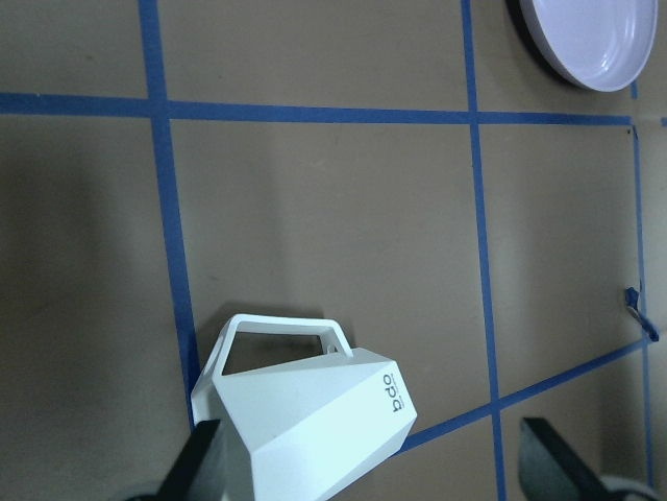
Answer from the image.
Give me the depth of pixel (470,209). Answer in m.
~0.381 m
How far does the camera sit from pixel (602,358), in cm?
~48.1 cm
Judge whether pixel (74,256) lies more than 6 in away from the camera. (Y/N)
Y
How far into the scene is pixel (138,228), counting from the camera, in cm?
~25.4 cm
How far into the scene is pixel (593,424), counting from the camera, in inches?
~18.7 in
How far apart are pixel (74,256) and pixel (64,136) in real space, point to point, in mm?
~59 mm
